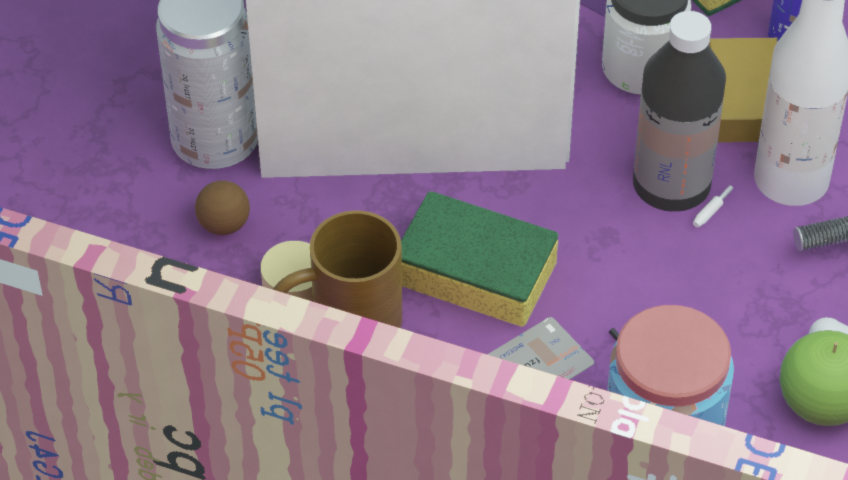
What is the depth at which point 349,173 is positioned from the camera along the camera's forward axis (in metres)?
1.904

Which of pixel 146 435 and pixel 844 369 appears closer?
pixel 146 435

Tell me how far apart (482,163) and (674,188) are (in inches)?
6.10

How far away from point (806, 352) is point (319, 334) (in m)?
0.714

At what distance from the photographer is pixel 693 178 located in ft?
6.077

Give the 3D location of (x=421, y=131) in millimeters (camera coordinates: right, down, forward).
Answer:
(-2, -85, 1867)

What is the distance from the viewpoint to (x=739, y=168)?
1.908 metres

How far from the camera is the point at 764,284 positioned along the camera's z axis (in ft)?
6.021

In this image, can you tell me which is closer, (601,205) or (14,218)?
(14,218)

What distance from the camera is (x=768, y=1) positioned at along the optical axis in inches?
79.66

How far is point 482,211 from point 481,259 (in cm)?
4.7

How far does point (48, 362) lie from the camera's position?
3.886ft

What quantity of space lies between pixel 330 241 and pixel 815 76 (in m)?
0.379

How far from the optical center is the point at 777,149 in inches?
72.55

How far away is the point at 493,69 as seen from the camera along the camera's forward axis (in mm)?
1815

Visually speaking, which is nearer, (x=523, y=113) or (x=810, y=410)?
(x=810, y=410)

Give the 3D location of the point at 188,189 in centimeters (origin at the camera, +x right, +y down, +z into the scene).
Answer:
(-18.6, -4.0, 189.7)
